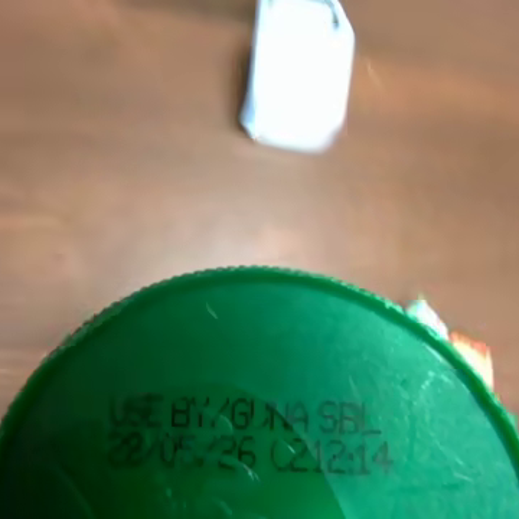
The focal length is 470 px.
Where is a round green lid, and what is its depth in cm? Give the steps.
Pixel: (253, 397)
Opposite edges: (20, 393), (490, 393)
Apparent size = 490 - 20 = 470 px
True size ≈ 6.0 cm
Depth = focal length × true size / apparent size = 470 × 6.0 / 470 = 6.0 cm
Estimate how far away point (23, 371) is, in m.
0.394
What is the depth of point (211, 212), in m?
0.470
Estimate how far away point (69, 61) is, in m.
0.469
